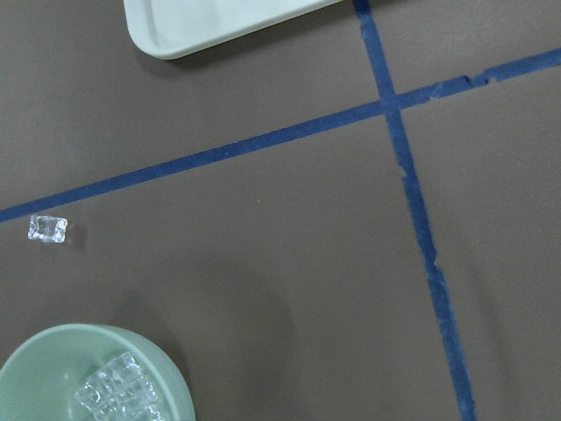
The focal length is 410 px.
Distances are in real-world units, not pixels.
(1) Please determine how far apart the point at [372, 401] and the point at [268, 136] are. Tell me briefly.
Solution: Straight line: 181 mm.
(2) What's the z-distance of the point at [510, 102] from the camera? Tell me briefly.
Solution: Maybe 243 mm.
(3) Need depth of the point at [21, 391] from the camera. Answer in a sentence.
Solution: That's 263 mm.
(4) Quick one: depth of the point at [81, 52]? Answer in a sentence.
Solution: I'd estimate 321 mm.
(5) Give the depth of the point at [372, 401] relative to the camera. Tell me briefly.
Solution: Maybe 246 mm.
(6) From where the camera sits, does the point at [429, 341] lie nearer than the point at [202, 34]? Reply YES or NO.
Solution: YES.
